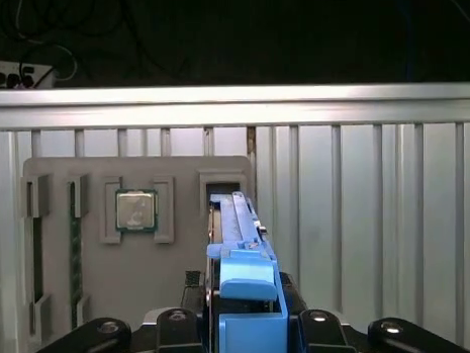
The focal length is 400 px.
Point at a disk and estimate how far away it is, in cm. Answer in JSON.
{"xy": [238, 231], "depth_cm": 17.9}
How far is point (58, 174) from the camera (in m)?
0.359
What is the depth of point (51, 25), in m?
1.194
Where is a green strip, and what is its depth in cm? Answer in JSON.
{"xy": [77, 240], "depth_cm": 35.3}
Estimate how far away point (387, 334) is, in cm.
10.3
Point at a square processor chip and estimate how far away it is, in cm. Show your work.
Pixel: (137, 209)
Edge pixels: (115, 210), (157, 210)
Apparent span = 157 - 115 = 42 px
Physical span ≈ 3.7 cm
Distance from the camera = focal length * physical span / apparent span = 400 * 3.7 / 42 = 35.2 cm
